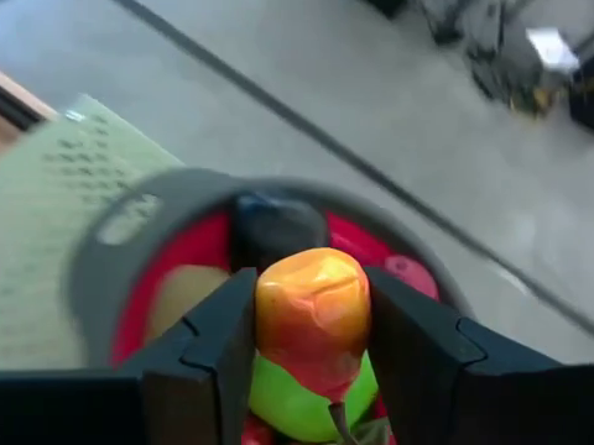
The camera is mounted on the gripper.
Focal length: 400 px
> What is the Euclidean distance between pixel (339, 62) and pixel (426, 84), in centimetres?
Approximately 53.3 cm.
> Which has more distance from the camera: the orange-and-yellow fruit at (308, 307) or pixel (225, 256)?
The farther one is pixel (225, 256).
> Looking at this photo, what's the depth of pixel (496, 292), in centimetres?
174.5 cm.
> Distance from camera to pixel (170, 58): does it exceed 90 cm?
Yes
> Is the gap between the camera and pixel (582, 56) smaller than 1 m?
No
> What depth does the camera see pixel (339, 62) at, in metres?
2.090 m or so.
